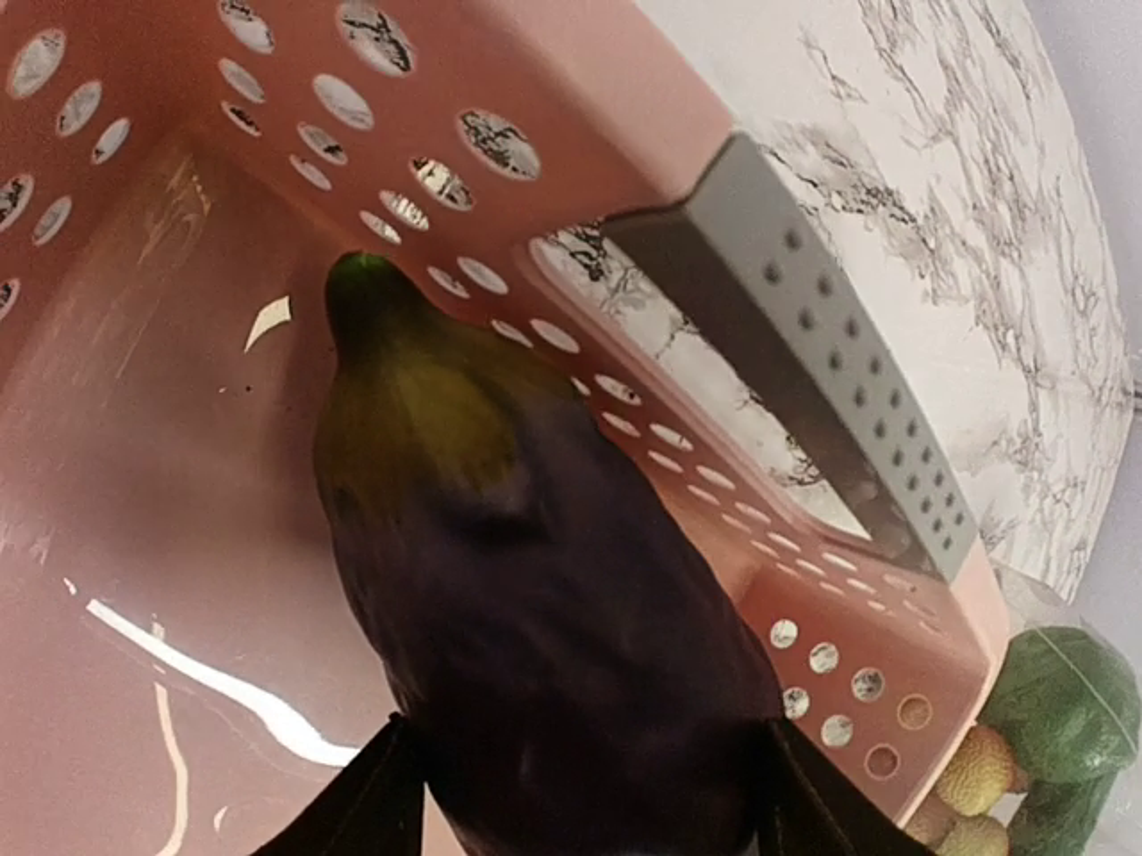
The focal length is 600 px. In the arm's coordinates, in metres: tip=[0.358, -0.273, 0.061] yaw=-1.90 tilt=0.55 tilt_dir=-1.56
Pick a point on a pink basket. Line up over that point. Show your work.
Pink basket: pixel (200, 150)
Where the gripper would land: (479, 620)
Error right in the image: about -0.051 m
Error up in the image: about 0.105 m
Image right, in the arm's axes = (cos(yaw), sin(yaw)) = (cos(-1.90), sin(-1.90)) = (-0.323, -0.946)
Image up, in the arm's axes = (-sin(yaw), cos(yaw)) = (0.946, -0.323)
Move = error right * image right + error up * image up = -0.051 * (-0.323, -0.946) + 0.105 * (0.946, -0.323) = (0.116, 0.014) m
New position = tip + move = (0.358, -0.273) + (0.116, 0.014) = (0.474, -0.259) m
Length of the move = sqrt(0.116^2 + 0.014^2) = 0.117 m
Already lined up (within 0.02 m)? 0.117 >= 0.02, so no
